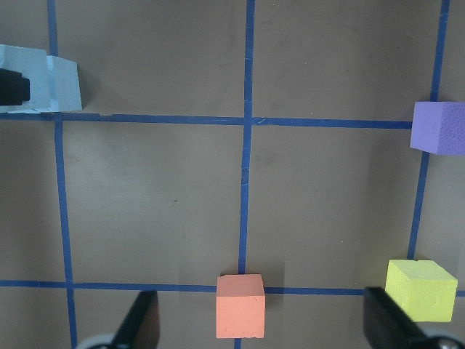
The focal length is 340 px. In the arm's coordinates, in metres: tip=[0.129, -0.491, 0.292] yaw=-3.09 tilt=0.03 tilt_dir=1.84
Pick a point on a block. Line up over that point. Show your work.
Block: pixel (240, 292)
Spot straight below the gripper: (243, 189)
Error right in the picture ≈ -0.007 m
Error up in the picture ≈ -0.124 m
Picture right, in the arm's axes = (cos(yaw), sin(yaw)) = (cos(-3.09), sin(-3.09)) = (-0.999, -0.052)
Picture up, in the arm's axes = (-sin(yaw), cos(yaw)) = (0.052, -0.999)
Move = error right × picture right + error up × picture up = -0.007 × (-0.999, -0.052) + (-0.124) × (0.052, -0.999) = (0.001, 0.124) m
New position = tip + move = (0.129, -0.491) + (0.001, 0.124) = (0.130, -0.367) m
Distance to move = √(0.001² + 0.124²) = 0.124 m
Lined up to begin with (within 0.02 m)? 0.124 ≥ 0.02, so no
